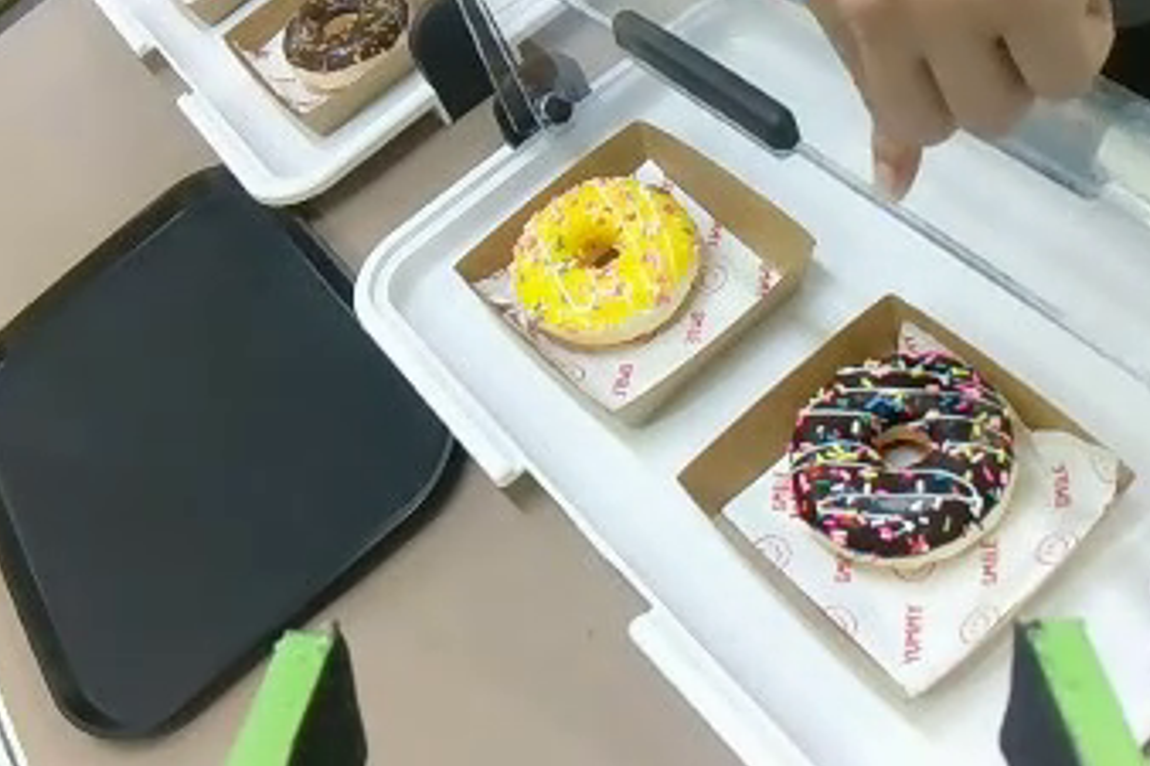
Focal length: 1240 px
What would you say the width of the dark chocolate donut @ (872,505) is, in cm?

I'd estimate 8.7 cm.

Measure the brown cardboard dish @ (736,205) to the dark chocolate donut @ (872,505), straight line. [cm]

About 17.1 cm, straight-line.

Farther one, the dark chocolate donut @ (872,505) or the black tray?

The black tray, by depth.

